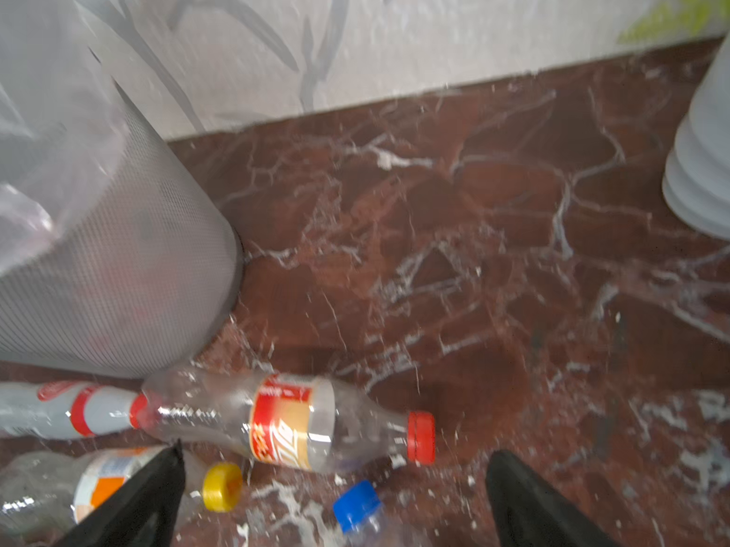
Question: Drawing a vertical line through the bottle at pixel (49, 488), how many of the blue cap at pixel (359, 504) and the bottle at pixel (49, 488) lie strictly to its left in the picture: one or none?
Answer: none

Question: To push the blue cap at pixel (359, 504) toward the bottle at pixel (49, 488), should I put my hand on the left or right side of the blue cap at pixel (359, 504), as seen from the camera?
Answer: right

